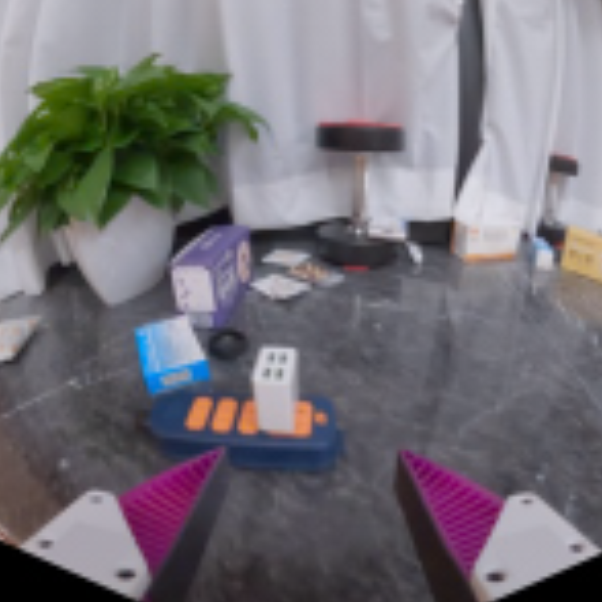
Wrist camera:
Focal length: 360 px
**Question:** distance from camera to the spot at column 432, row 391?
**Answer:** 0.361 m.

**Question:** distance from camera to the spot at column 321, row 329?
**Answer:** 0.481 m.

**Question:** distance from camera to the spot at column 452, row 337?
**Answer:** 0.451 m.

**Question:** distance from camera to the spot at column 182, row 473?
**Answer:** 0.123 m.

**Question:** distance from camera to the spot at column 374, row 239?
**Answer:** 0.651 m.

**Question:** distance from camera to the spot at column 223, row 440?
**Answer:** 0.270 m.

